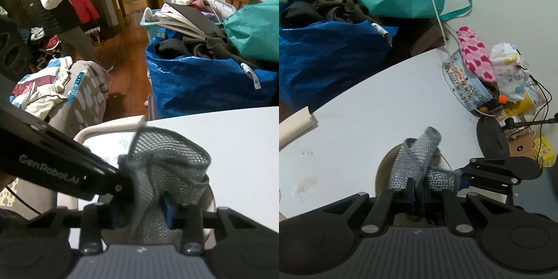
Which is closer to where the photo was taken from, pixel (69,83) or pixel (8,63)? Pixel (8,63)
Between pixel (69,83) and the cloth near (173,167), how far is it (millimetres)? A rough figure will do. 952 mm
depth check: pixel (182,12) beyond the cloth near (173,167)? Yes
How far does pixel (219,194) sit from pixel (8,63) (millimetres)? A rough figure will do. 271 mm
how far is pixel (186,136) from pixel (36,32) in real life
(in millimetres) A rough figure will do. 2914 mm
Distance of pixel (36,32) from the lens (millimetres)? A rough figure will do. 1957 mm
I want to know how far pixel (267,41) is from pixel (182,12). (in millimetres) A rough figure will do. 228 mm
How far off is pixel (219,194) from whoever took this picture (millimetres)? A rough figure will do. 202 mm
